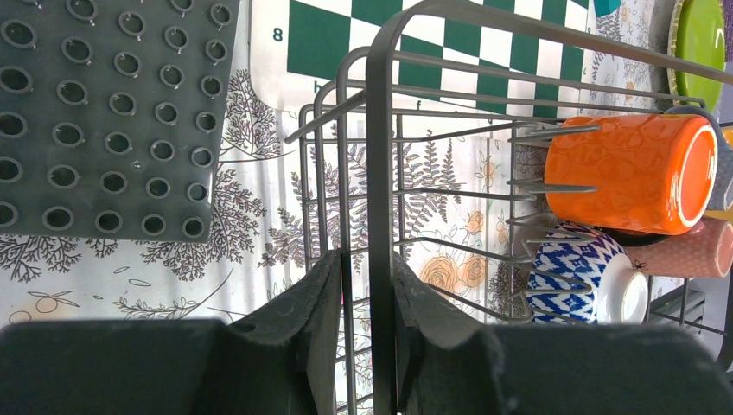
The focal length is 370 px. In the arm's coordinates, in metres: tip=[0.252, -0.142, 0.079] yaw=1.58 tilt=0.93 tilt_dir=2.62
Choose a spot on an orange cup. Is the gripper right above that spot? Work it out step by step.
Orange cup: at (645, 159)
Where the gripper would land: (308, 239)
Offset right in the picture ≈ 0.210 m
Offset up in the picture ≈ 0.043 m
Picture right, in the arm's axes = (cos(yaw), sin(yaw)) = (cos(1.58), sin(1.58)) = (-0.009, 1.000)
Picture up, in the arm's axes = (-sin(yaw), cos(yaw)) = (-1.000, -0.009)
Move = offset right × picture right + offset up × picture up = 0.210 × (-0.009, 1.000) + 0.043 × (-1.000, -0.009) = (-0.045, 0.210) m
New position = tip + move = (0.252, -0.142) + (-0.045, 0.210) = (0.207, 0.068) m
Length of the move = √((-0.045)² + 0.210²) = 0.215 m
Lined up (within 0.02 m)? 0.215 ≥ 0.02, so no
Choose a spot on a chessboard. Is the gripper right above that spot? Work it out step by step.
Chessboard: at (306, 32)
Where the gripper would land: (308, 239)
Offset right in the picture ≈ 0.008 m
Offset up in the picture ≈ 0.109 m
Picture right, in the arm's axes = (cos(yaw), sin(yaw)) = (cos(1.58), sin(1.58)) = (-0.009, 1.000)
Picture up, in the arm's axes = (-sin(yaw), cos(yaw)) = (-1.000, -0.009)
Move = offset right × picture right + offset up × picture up = 0.008 × (-0.009, 1.000) + 0.109 × (-1.000, -0.009) = (-0.109, 0.007) m
New position = tip + move = (0.252, -0.142) + (-0.109, 0.007) = (0.143, -0.135) m
Length of the move = √((-0.109)² + 0.007²) = 0.109 m
Lined up (within 0.02 m)? 0.109 ≥ 0.02, so no
